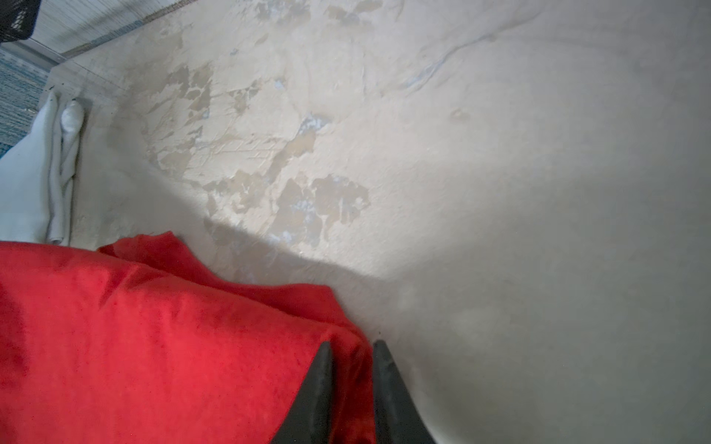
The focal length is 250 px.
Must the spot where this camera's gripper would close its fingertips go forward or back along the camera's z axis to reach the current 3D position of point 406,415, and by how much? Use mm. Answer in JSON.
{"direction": "back", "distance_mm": 32}

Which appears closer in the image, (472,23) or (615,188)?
(615,188)

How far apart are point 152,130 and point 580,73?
0.316 m

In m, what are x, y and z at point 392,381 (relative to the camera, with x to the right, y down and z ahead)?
(0.012, 0.045, 0.073)

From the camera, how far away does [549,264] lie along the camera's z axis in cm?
9.4

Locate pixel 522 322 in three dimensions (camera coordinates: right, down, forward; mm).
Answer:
(64, 36, 94)

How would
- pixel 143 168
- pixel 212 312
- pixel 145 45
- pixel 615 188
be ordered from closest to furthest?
pixel 615 188 < pixel 212 312 < pixel 143 168 < pixel 145 45

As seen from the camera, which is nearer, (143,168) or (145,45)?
(143,168)

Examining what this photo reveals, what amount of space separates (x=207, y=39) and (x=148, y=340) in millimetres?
240

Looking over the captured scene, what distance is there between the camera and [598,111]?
9.7 centimetres

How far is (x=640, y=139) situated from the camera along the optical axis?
90 millimetres

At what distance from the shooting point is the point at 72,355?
14.4cm

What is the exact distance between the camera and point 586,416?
0.269 ft

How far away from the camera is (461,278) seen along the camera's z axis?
0.105 metres

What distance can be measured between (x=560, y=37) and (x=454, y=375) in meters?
0.141

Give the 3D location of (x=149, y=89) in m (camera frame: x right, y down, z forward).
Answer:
(-0.209, -0.126, 0.258)

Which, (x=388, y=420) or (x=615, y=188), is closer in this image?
(x=388, y=420)

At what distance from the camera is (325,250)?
0.134 metres

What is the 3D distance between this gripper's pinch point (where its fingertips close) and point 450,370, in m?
0.042

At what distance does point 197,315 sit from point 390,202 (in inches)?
4.15

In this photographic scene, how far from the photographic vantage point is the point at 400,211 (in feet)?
0.400

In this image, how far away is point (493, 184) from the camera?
0.352 feet

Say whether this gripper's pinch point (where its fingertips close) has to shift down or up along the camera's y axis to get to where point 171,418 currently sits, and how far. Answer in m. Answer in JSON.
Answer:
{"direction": "down", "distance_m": 0.037}

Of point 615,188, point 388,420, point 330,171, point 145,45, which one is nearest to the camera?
point 388,420

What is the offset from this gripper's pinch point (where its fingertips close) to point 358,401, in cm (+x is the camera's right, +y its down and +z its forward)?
(0.4, 1.8, 0.6)

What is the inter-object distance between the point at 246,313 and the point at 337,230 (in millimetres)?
57

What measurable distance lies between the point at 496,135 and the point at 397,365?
104mm
